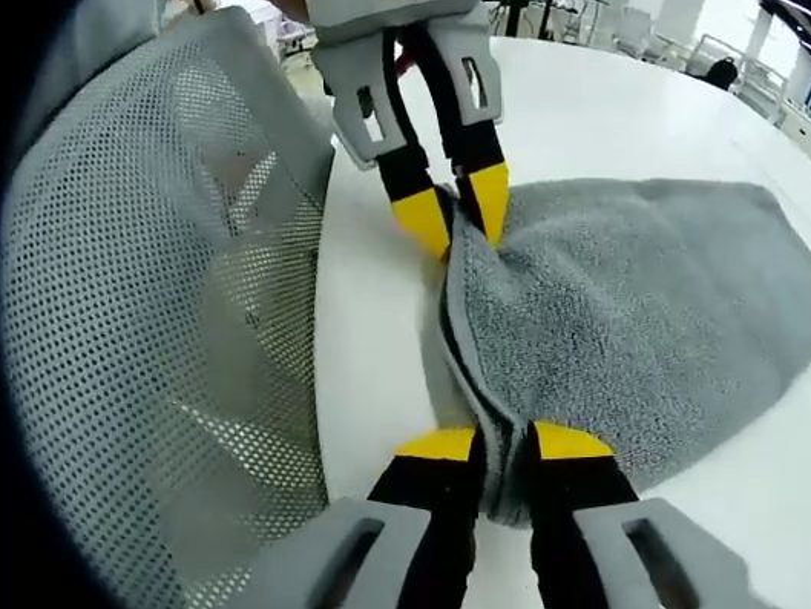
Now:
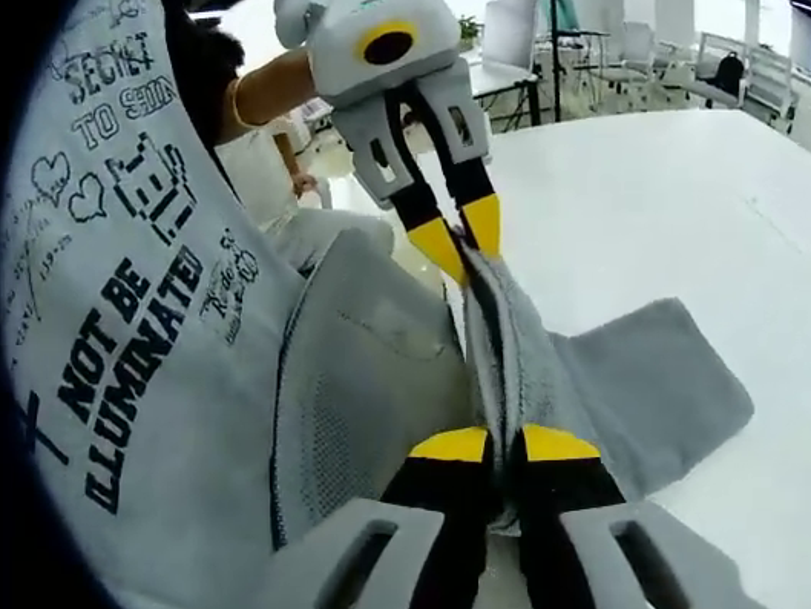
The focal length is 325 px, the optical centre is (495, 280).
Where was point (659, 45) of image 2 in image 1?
[655, 37]
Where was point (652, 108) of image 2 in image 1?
hidden
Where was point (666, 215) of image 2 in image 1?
[648, 120]
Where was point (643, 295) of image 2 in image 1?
[617, 174]
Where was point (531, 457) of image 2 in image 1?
on the gripper
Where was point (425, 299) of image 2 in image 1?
[298, 121]
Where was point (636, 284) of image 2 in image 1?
[608, 161]
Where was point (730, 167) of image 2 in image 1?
[720, 118]
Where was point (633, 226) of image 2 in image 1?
[607, 115]
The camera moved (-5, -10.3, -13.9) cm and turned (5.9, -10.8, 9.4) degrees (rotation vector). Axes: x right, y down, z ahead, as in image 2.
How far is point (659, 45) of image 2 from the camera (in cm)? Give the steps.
Same point in image 1: (655, 37)
Lens distortion: too large to triangulate
Depth by eye ≈ 261.2 cm
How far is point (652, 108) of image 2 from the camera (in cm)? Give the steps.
Same point in image 1: hidden, so can't triangulate
Depth by eye ≈ 276.0 cm
